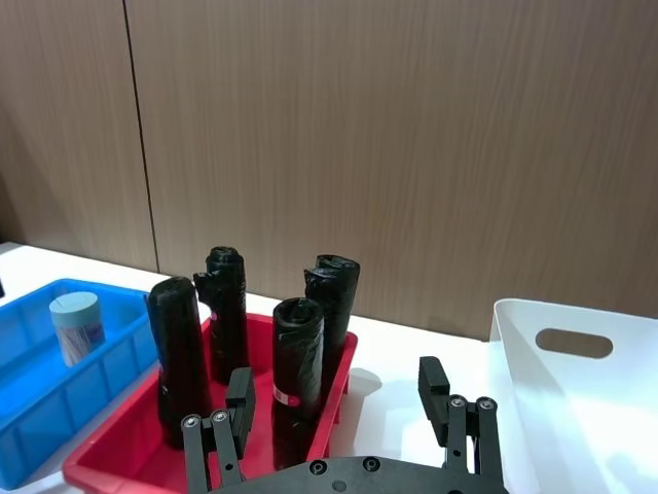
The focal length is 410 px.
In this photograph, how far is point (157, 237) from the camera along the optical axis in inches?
28.27

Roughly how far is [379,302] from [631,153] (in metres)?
0.364

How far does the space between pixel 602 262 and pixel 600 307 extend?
0.061m

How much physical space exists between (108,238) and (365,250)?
0.495m

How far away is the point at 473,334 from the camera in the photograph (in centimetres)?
58.7

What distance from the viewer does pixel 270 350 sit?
0.488m

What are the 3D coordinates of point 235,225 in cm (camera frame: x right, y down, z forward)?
(-14.8, -3.5, 65.7)

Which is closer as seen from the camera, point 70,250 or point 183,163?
point 183,163

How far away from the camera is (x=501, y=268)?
0.541m

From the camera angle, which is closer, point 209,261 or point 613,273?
point 209,261

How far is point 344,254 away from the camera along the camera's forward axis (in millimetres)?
612

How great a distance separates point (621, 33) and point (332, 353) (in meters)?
0.449

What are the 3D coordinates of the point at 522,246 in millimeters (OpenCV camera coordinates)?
(253, -1, 523)

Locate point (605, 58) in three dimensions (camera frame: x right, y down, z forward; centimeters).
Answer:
(29.7, -20.3, 43.0)

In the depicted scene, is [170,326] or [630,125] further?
[630,125]

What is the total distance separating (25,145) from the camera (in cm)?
74.5

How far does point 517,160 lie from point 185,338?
16.68 inches

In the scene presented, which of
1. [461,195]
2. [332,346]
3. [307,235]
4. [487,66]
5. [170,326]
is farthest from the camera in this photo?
[307,235]

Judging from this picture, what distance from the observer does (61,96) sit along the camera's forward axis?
0.681m

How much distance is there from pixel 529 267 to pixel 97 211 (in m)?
0.730

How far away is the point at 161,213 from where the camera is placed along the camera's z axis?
0.698 metres

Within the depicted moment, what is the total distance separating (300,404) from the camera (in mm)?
329

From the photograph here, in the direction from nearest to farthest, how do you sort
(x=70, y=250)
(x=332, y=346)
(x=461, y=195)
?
(x=332, y=346) → (x=461, y=195) → (x=70, y=250)
